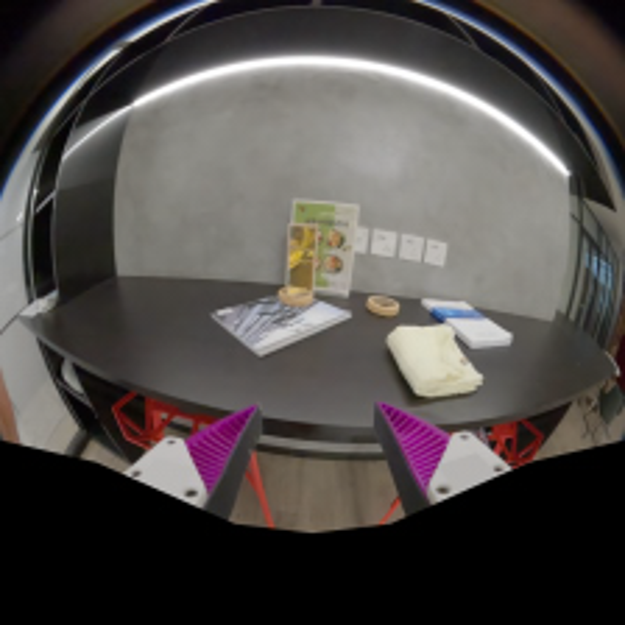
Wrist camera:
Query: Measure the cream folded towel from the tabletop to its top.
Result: 5.6 cm
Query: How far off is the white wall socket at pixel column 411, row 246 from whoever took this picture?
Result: 79.7 cm
